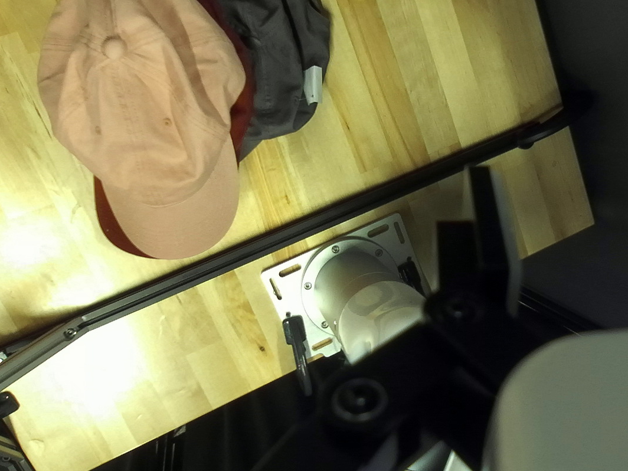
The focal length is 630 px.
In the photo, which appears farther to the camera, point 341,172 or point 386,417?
point 341,172

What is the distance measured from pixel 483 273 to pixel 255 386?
0.699 metres

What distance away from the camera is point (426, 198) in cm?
76.4

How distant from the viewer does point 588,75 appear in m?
0.708

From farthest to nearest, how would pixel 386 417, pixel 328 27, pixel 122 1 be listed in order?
1. pixel 328 27
2. pixel 122 1
3. pixel 386 417

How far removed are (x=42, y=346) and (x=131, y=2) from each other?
353 mm

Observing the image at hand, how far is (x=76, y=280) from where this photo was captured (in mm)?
706

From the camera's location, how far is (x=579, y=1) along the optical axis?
671 mm

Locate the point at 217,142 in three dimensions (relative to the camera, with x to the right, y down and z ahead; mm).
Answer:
(-85, -84, 579)

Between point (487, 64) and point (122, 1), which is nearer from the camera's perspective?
point (122, 1)

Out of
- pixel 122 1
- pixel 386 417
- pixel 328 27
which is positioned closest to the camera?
pixel 386 417

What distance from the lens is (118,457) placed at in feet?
2.514

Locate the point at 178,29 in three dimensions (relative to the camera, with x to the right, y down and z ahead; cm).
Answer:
(-11.4, -17.7, 55.3)

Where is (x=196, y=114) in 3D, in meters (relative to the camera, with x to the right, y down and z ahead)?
(-0.099, -0.104, 0.555)

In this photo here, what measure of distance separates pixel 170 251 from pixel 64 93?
17.4cm

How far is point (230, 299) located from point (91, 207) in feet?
0.587

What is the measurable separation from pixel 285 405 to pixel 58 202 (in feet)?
1.586

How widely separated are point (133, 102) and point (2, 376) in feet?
0.968

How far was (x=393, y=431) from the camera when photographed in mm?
92

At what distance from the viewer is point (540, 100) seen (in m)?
0.763

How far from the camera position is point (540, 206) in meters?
0.789

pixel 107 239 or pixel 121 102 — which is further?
pixel 107 239

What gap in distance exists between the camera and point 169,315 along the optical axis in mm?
737
